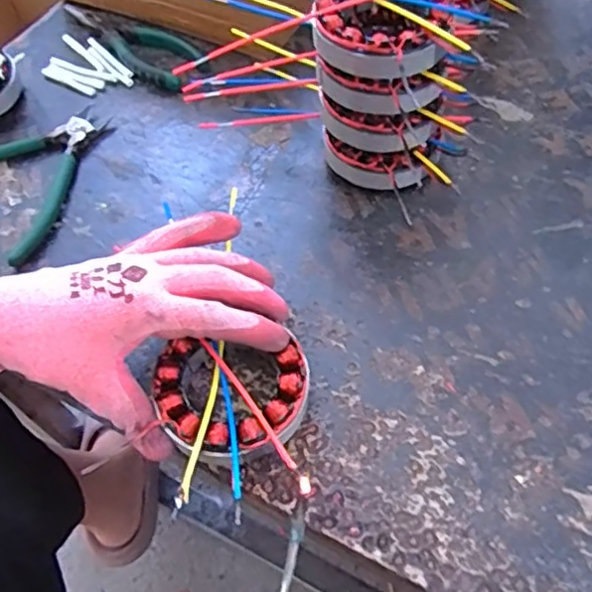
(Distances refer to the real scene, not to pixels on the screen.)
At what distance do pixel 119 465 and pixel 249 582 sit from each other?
10.90 inches

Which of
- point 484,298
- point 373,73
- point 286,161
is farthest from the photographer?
point 286,161

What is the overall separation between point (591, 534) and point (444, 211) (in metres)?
0.226

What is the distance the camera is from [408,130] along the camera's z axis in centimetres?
41.4

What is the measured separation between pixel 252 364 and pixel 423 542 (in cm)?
14.1

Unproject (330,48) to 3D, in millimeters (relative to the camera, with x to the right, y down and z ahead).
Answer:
(21, -152, 375)

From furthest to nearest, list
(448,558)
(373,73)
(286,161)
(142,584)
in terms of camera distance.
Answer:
(142,584)
(286,161)
(373,73)
(448,558)

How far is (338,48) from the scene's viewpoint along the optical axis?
36.9 cm

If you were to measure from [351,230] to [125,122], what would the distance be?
212 mm

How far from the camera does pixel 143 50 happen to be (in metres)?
0.553

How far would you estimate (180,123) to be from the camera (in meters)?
0.508

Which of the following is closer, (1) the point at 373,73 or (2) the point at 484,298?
(1) the point at 373,73

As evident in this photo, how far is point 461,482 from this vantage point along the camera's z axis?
13.75 inches

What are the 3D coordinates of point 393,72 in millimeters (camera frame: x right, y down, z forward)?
(57, -129, 354)

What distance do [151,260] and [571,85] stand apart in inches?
15.29

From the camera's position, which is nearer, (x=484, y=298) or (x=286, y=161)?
(x=484, y=298)

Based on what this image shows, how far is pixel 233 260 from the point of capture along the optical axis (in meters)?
0.374

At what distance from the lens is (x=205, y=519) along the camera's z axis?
74.4 centimetres

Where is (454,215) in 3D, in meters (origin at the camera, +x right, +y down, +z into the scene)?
(0.115, -0.059, 0.448)

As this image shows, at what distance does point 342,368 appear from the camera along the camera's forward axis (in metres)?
0.391

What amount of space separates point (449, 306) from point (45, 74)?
1.307 feet

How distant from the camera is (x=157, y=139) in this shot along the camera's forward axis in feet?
1.638

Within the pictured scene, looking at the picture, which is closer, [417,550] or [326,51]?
[417,550]
